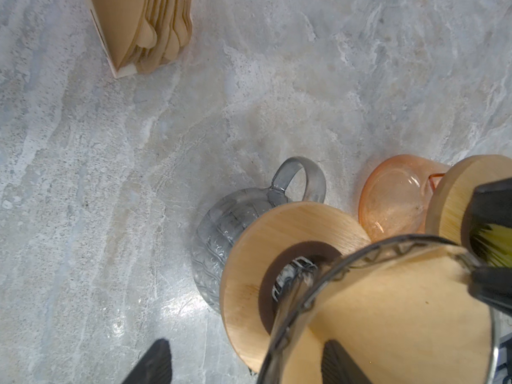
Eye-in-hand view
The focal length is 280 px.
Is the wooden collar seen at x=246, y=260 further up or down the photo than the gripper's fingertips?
up

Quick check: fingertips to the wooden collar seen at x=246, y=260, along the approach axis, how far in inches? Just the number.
2.4

